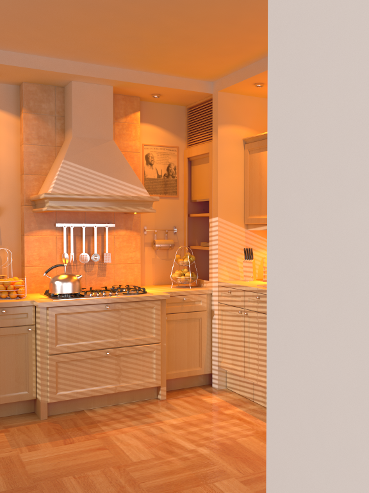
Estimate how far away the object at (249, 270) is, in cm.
501.5
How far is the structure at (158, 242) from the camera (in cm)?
537.4
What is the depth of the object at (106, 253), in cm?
496.0
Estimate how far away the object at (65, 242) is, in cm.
477.0
